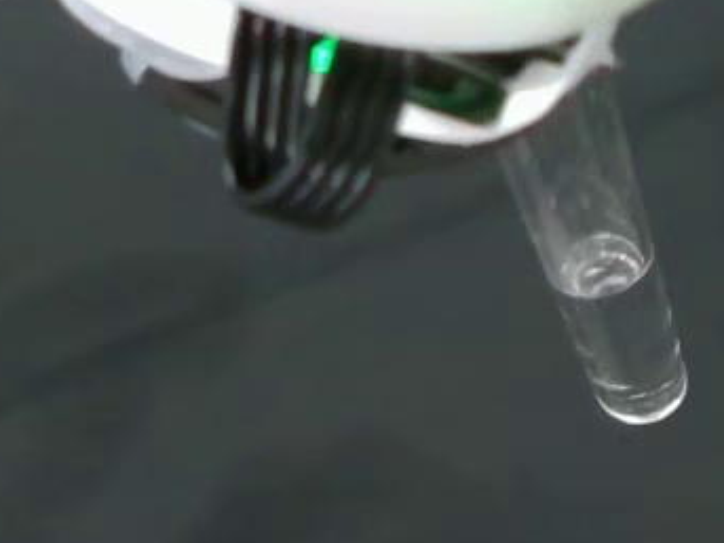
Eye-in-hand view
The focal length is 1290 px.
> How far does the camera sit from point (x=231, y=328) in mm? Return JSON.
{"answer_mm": 530}
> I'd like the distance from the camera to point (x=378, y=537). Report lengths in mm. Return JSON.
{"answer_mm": 451}
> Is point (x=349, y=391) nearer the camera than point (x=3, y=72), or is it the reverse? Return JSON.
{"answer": "point (x=349, y=391)"}
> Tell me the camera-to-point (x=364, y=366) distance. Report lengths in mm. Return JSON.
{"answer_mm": 501}
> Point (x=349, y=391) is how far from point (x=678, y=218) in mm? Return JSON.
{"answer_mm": 143}
